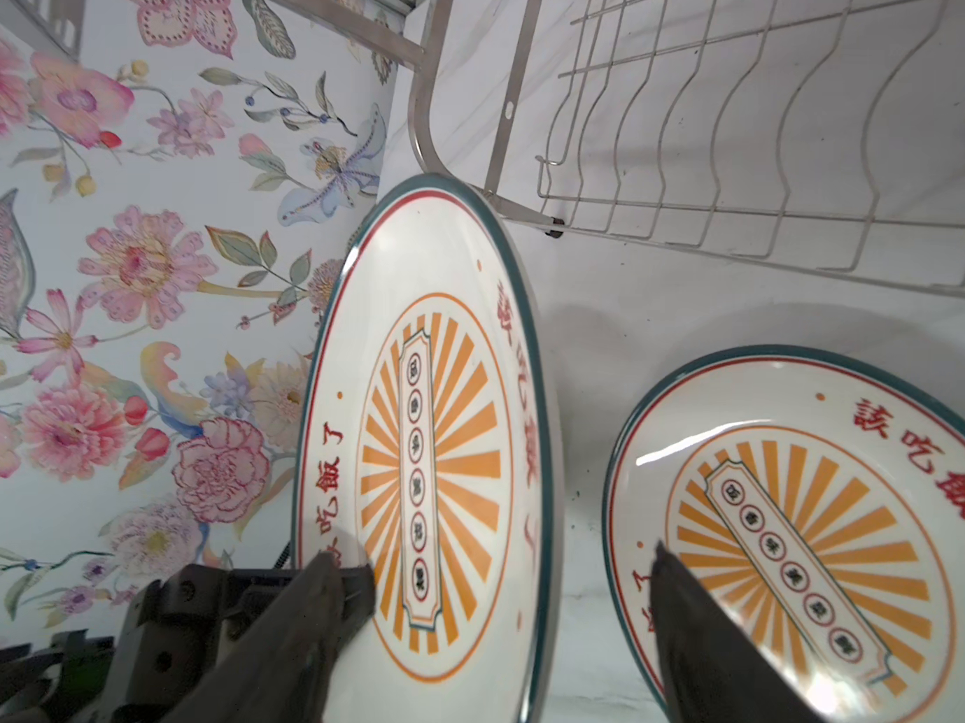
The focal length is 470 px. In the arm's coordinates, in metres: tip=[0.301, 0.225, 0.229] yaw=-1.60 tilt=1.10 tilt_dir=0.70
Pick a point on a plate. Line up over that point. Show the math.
Plate: at (855, 523)
Going straight down, the gripper lands at: (526, 569)
Error right in the picture ≈ 0.007 m
Error up in the picture ≈ -0.008 m, ignoring height (the point only appears above the landing spot because of the viewpoint)
Picture right, in the arm's axes = (cos(yaw), sin(yaw)) = (cos(-1.60), sin(-1.60)) = (-0.029, -1.000)
Picture up, in the arm's axes = (-sin(yaw), cos(yaw)) = (1.000, -0.029)
Move = error right · picture right + error up · picture up = 0.007 · (-0.029, -1.000) + (-0.008) · (1.000, -0.029) = (-0.008, -0.007) m
Goal = tip + move = (0.301, 0.225) + (-0.008, -0.007) = (0.293, 0.218) m
Distance to move = √((-0.008)² + (-0.007)²) = 0.011 m
Lined up before moving (within 0.02 m)? 0.011 < 0.02, so yes
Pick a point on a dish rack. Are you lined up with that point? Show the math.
Dish rack: at (935, 63)
Going straight down, the gripper lands at: (526, 569)
Error right in the picture ≈ 0.067 m
Error up in the picture ≈ 0.182 m
Picture right, in the arm's axes = (cos(yaw), sin(yaw)) = (cos(-1.60), sin(-1.60)) = (-0.029, -1.000)
Picture up, in the arm's axes = (-sin(yaw), cos(yaw)) = (1.000, -0.029)
Move = error right · picture right + error up · picture up = 0.067 · (-0.029, -1.000) + 0.182 · (1.000, -0.029) = (0.180, -0.072) m
Goal = tip + move = (0.301, 0.225) + (0.180, -0.072) = (0.481, 0.153) m
Distance to move = √(0.180² + (-0.072)²) = 0.194 m
Lined up (within 0.02 m)? 0.194 ≥ 0.02, so no
